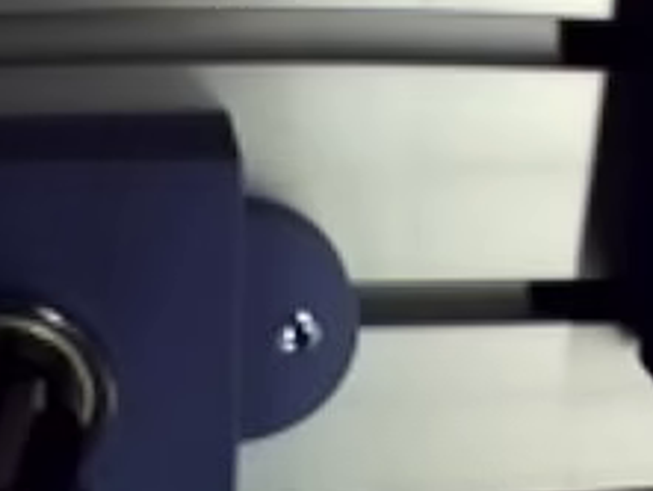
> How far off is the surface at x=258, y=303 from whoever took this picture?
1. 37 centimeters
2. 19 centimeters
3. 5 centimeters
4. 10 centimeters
2
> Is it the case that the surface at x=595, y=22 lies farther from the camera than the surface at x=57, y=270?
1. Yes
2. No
1
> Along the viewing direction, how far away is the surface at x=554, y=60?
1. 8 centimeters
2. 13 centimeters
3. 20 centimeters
3
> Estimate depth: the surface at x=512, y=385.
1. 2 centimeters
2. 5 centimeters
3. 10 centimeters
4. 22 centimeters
4
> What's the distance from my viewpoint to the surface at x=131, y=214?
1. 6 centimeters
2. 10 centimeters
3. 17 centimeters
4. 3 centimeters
3
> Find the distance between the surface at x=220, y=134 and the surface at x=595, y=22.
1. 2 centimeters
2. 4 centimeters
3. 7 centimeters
3
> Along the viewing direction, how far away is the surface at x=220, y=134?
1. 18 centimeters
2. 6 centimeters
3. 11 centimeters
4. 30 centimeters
1
